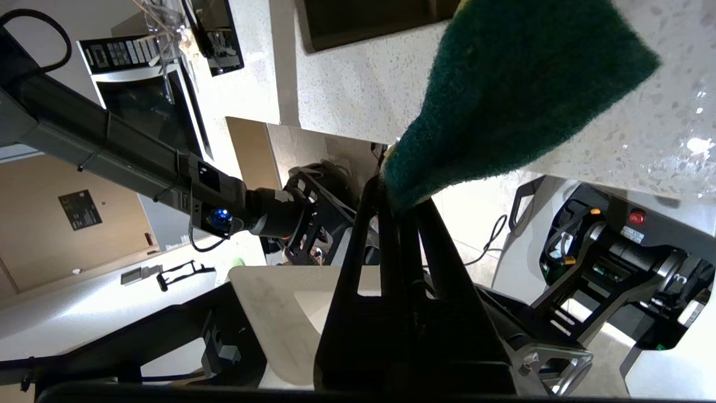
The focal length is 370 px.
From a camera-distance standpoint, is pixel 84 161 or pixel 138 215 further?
pixel 138 215

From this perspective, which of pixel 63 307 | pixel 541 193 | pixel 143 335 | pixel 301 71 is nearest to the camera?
pixel 143 335

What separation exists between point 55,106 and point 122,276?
11.081 feet

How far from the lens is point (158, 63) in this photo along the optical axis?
1.183 meters

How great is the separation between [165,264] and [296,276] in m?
3.373

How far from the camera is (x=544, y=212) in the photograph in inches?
37.21

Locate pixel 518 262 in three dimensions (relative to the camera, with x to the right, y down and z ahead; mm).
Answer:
(468, 177, 1068)

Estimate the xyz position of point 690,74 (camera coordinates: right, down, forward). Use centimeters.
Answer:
(14.2, -5.4, 15.5)

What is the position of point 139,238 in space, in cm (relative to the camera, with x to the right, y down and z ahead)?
(-192.6, 32.4, 321.7)

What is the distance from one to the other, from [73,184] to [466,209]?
9.710 ft

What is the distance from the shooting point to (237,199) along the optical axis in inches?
22.52

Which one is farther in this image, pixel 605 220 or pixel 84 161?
pixel 605 220

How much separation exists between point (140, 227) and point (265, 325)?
11.356 ft

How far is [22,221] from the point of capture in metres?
2.738

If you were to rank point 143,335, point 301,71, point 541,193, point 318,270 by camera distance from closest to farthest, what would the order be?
1. point 143,335
2. point 318,270
3. point 301,71
4. point 541,193

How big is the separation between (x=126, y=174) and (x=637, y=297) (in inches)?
39.57

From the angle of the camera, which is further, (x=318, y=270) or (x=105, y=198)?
(x=105, y=198)

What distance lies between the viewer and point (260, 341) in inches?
10.34

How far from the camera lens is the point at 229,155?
127.7cm

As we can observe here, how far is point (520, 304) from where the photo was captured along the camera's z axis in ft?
2.552

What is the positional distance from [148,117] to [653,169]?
1.440 meters

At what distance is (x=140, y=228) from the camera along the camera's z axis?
3.208 meters

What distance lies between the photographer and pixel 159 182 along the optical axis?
0.465 m
